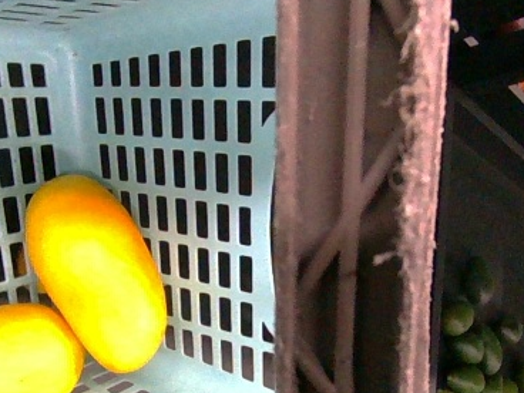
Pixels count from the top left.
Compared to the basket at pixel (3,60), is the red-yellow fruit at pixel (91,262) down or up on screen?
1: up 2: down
2
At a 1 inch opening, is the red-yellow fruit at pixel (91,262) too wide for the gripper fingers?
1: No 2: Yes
2
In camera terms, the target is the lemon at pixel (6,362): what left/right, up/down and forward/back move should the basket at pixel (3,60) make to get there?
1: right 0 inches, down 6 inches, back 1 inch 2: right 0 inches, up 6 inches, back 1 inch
1
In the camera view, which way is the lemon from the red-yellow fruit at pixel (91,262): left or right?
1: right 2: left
2
